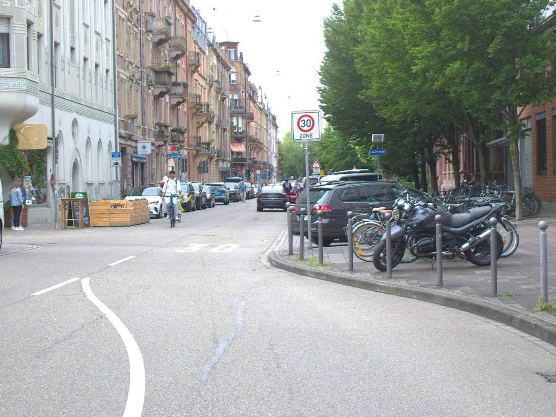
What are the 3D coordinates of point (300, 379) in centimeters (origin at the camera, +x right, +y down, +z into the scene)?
(18, 135, 944)

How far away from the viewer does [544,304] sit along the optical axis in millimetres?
13727

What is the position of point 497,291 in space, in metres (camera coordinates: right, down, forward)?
(2.81, 1.06, 15.30)

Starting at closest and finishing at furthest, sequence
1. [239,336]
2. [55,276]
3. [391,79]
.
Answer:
1. [239,336]
2. [55,276]
3. [391,79]

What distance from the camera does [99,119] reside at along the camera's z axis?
56229 mm

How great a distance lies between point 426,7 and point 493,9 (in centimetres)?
253

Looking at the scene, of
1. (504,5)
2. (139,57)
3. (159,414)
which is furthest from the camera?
(139,57)

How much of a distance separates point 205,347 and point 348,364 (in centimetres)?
160

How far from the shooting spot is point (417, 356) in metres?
10.7

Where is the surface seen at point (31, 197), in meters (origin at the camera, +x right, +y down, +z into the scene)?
(-8.30, -0.36, 39.89)

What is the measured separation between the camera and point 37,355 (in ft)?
35.0

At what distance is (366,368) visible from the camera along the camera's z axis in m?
10.0

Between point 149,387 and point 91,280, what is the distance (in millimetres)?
10077

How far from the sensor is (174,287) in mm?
17609

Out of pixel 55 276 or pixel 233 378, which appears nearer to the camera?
pixel 233 378

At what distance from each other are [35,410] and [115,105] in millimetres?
53108

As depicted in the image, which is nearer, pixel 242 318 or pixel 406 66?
pixel 242 318

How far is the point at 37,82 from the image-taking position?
41.2m

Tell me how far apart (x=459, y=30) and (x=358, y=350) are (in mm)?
26182

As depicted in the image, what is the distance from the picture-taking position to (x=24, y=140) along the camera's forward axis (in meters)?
41.7

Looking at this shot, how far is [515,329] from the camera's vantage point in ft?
41.7

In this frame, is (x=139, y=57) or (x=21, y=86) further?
(x=139, y=57)

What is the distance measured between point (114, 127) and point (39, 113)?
17.7 m
